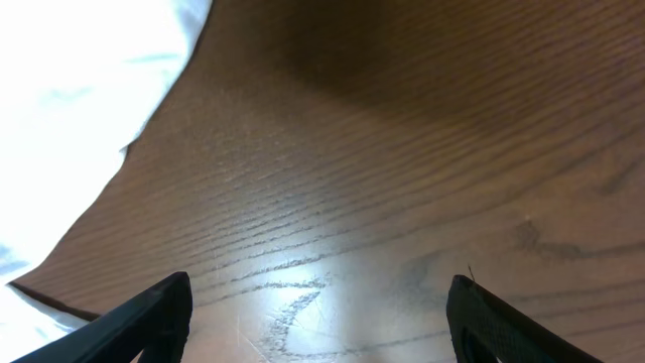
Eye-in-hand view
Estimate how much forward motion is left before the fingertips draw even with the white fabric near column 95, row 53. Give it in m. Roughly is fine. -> 0.12
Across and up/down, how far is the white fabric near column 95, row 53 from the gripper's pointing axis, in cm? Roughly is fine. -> left by 12, then up by 6
